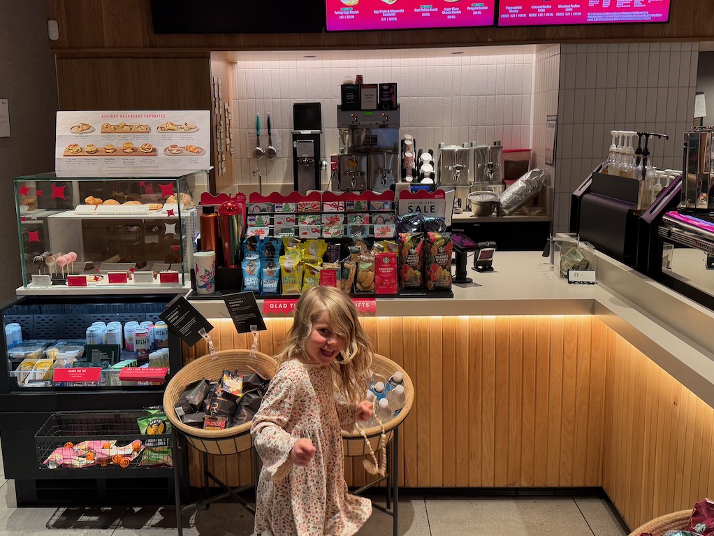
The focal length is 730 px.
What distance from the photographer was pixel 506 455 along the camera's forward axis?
3.24 meters

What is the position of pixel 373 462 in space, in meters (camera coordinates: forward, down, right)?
(2.55, 0.68, 0.06)

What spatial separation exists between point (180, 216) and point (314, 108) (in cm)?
313

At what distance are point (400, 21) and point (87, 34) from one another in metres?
2.21

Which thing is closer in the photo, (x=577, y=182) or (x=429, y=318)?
(x=429, y=318)

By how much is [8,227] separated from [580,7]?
406cm

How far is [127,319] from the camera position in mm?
3207

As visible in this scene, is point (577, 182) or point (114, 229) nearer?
point (114, 229)

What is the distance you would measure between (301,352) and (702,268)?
5.47ft

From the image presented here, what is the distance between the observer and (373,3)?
502 cm

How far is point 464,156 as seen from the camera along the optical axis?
6190 millimetres

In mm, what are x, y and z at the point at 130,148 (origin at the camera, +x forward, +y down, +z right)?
(3292, -542, -1030)

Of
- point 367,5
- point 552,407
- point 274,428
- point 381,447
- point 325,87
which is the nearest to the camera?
point 274,428

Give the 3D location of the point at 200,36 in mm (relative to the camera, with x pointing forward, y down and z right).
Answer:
(5137, -1634, -1105)

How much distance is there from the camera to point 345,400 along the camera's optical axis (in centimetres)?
236

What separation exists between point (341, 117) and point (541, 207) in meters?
1.74

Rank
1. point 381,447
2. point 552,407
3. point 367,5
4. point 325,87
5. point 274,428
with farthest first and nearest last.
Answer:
point 325,87, point 367,5, point 552,407, point 381,447, point 274,428

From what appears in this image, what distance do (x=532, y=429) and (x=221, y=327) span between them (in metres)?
1.42

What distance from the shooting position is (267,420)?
2.14 metres

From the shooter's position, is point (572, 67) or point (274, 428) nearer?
point (274, 428)

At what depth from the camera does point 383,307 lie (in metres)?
3.09

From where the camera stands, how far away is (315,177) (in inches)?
235

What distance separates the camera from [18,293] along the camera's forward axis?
10.4ft
